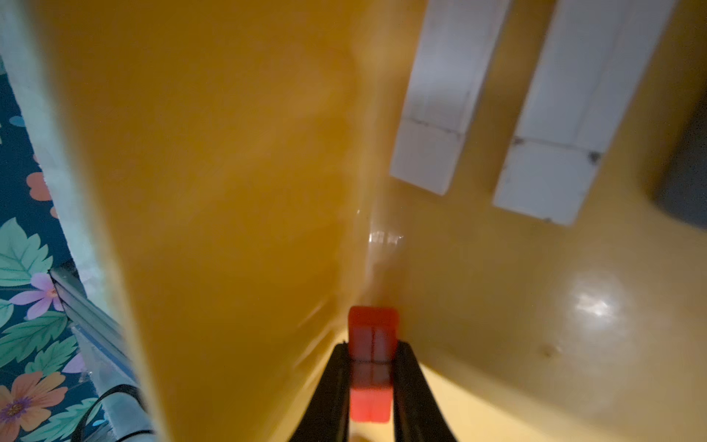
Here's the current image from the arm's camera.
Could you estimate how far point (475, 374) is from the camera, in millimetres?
88mm
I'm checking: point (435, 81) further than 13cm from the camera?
no
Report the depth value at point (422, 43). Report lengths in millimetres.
62mm
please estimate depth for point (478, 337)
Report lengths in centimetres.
8.4cm
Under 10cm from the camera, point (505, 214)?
yes
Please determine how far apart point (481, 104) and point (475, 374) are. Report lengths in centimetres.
8.4cm
